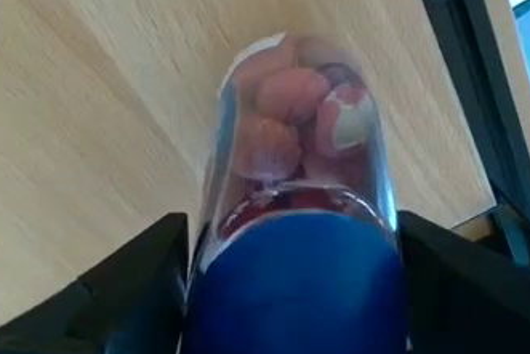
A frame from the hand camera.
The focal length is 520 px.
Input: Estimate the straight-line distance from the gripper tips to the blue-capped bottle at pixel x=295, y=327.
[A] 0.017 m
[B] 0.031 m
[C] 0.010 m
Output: [B]
